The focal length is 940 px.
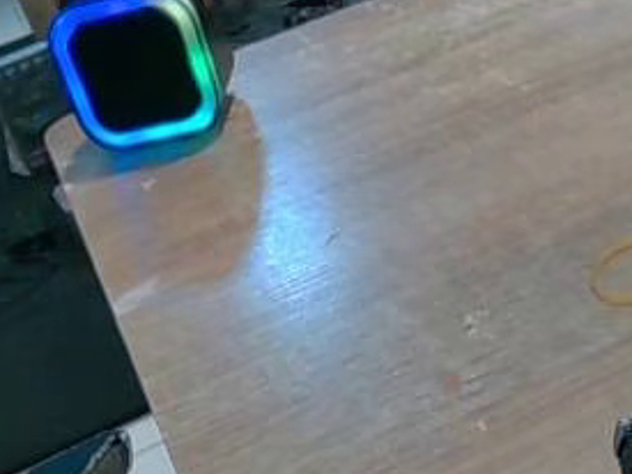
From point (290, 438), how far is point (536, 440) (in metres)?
0.076

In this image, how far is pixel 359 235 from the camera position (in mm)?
389

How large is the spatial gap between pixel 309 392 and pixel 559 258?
104 millimetres

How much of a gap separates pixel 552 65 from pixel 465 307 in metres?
0.206

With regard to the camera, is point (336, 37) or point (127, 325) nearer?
point (127, 325)

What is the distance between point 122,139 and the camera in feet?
1.704

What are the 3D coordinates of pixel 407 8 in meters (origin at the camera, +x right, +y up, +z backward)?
(0.060, 0.147, -0.625)

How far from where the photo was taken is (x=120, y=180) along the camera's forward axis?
1.618 ft

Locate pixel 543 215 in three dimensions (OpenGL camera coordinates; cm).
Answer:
(8.8, 0.8, -36.7)

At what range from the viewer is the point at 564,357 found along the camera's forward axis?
0.289 m

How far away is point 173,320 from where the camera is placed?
367 millimetres

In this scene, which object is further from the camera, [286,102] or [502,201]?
[286,102]

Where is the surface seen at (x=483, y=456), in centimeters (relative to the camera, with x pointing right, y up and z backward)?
(4.8, -6.2, -26.1)

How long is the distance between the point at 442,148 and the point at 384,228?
69 millimetres

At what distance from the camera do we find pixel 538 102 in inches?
17.89

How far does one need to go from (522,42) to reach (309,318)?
252 mm

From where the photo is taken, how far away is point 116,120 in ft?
1.692

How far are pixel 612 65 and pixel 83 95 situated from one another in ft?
0.896

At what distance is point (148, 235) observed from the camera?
433 millimetres

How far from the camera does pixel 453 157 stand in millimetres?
427

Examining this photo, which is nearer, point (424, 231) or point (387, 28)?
point (424, 231)
